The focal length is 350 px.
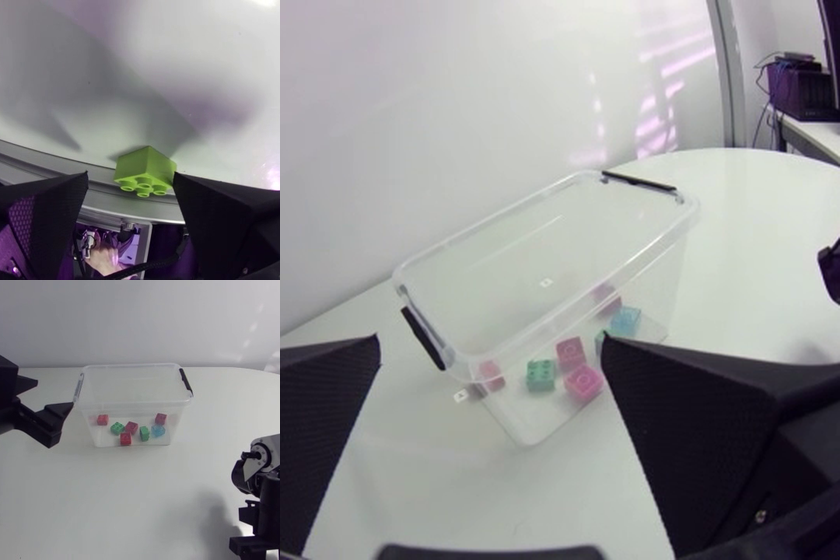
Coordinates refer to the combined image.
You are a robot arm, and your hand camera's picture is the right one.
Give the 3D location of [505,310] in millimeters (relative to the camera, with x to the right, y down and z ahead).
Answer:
(-67, 38, 431)

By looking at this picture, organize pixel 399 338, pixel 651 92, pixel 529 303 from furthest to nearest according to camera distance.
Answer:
pixel 651 92 → pixel 399 338 → pixel 529 303

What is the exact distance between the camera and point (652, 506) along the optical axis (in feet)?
0.893

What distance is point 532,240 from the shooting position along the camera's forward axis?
16.83 inches

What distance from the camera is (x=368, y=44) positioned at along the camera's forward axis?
463 millimetres

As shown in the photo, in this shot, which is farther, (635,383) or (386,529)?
(386,529)

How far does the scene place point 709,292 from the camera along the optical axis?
481 mm

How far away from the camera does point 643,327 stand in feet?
1.236

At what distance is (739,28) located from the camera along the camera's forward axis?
1041mm

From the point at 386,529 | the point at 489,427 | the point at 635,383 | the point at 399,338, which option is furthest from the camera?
the point at 399,338

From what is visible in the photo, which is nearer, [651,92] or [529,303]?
[529,303]

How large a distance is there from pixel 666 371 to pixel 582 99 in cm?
86.5

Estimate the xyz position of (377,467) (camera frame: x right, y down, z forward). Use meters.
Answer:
(-0.199, 0.226, 0.330)

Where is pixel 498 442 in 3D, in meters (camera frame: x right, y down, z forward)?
(-0.060, 0.179, 0.354)

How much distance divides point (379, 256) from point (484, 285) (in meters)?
0.379

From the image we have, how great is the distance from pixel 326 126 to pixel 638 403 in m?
0.658

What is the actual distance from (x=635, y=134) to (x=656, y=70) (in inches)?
9.18

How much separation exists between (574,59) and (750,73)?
0.953 metres

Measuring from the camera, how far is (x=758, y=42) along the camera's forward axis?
45.14 inches

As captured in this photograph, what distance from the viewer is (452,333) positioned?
39.0cm

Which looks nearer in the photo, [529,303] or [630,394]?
[630,394]

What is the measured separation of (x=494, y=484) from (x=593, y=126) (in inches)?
32.73

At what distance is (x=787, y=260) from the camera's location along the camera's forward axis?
49.4 centimetres
